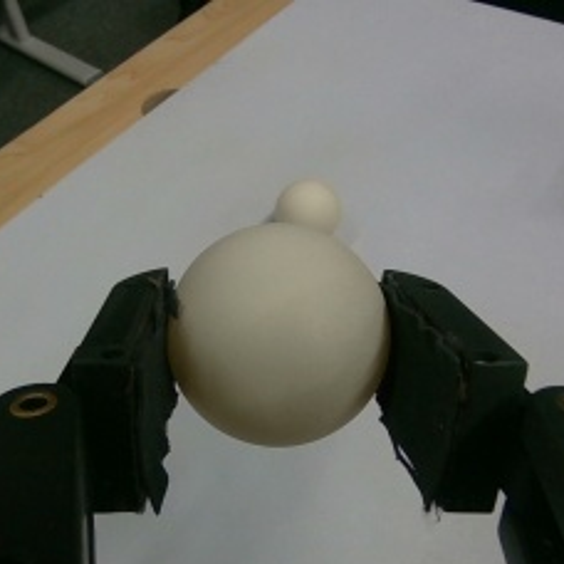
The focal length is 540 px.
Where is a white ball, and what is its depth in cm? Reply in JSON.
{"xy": [307, 204], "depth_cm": 31.4}
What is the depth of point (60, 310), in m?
0.33
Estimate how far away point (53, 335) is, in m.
0.32
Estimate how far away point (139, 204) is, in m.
0.37
